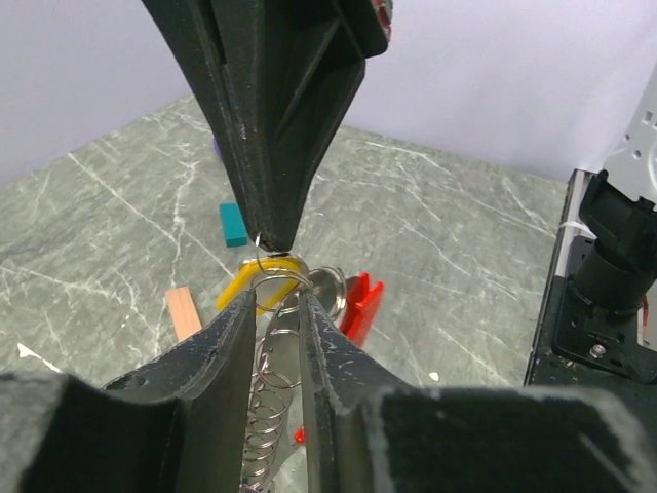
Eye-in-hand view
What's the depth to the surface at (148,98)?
79.9 centimetres
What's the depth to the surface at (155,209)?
58.2 centimetres
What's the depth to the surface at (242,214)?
14.5 centimetres
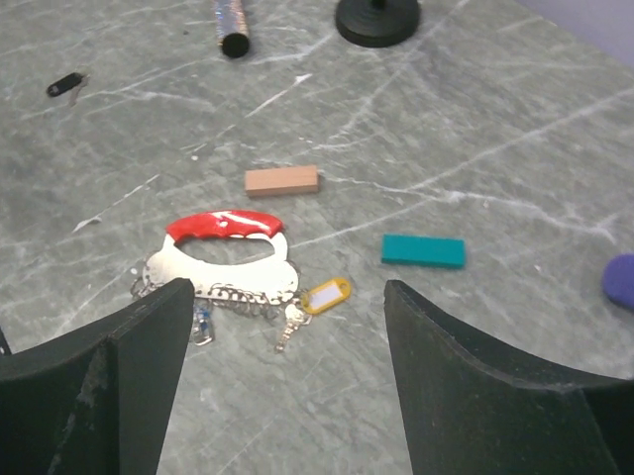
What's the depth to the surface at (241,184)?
46.2 centimetres
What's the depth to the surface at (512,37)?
53.1 centimetres
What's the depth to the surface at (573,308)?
38.7 centimetres
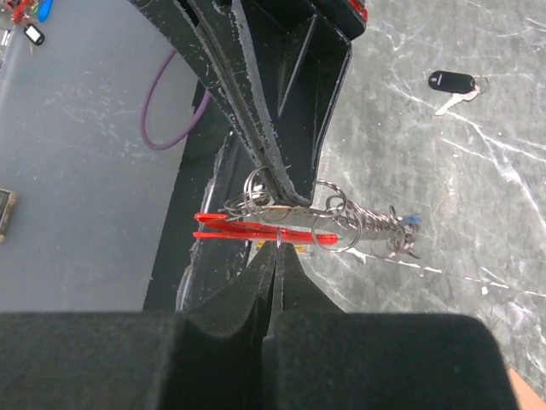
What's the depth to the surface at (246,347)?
4.7 centimetres
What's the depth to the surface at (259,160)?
14.9 centimetres
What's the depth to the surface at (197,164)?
48.0 centimetres
